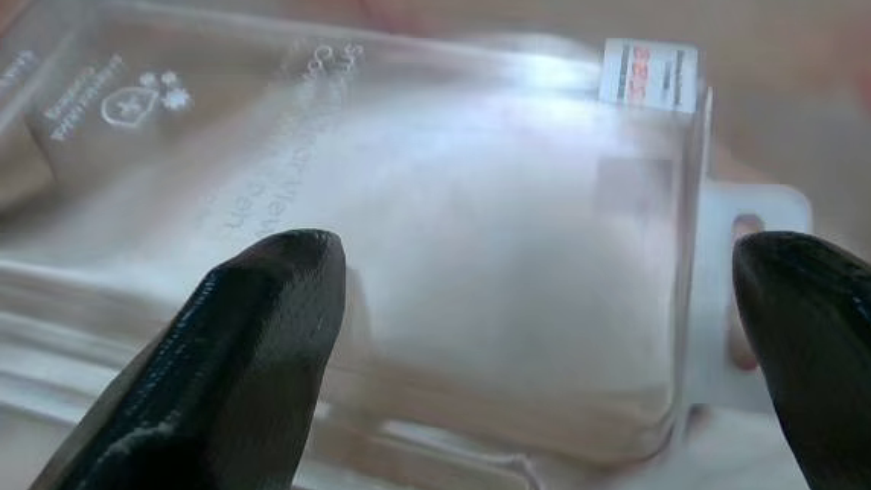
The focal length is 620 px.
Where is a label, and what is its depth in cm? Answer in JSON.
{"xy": [650, 75], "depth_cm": 15.1}
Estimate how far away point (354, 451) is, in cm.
10.6
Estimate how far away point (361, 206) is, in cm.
13.4
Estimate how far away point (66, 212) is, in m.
0.142
